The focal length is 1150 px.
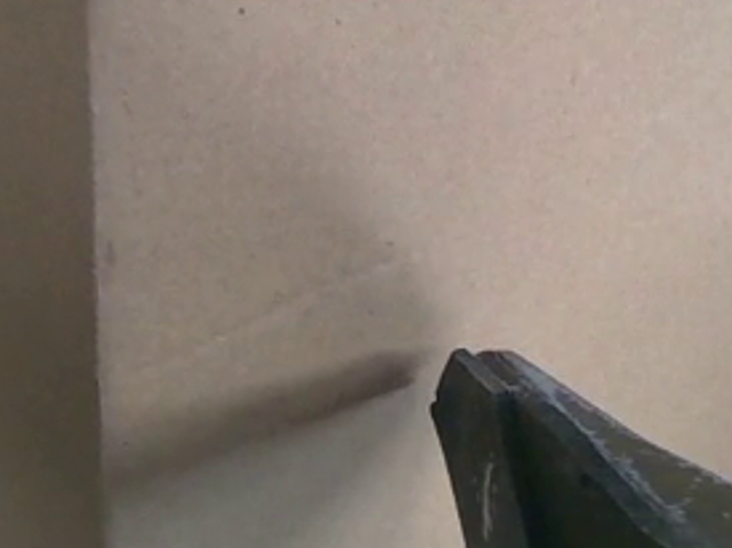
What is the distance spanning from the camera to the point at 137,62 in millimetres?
112

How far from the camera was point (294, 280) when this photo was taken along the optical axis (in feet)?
0.450

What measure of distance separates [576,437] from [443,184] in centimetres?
4.2

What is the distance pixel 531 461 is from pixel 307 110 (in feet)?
0.149

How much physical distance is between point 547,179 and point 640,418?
0.203 feet

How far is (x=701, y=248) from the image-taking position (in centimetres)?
20.1

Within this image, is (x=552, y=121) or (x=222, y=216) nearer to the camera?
(x=222, y=216)

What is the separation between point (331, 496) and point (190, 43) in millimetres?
68

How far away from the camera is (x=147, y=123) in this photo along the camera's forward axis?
116mm

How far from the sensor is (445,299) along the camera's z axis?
15.8 cm

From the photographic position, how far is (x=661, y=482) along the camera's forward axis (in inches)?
4.24

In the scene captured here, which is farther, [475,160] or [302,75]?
[475,160]

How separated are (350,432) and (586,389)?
53 mm

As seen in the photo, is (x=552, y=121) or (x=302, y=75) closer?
(x=302, y=75)

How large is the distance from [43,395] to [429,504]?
0.062m

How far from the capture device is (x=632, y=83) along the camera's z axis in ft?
0.559

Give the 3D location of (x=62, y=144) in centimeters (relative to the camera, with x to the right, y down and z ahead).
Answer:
(-3.2, -1.4, 11.7)

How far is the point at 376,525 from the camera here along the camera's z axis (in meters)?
0.164

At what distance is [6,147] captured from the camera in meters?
0.127

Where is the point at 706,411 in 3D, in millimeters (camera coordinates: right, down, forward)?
(63, 25, 223)

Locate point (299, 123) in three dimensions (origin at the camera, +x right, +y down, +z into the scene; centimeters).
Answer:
(-0.8, -1.7, 12.9)
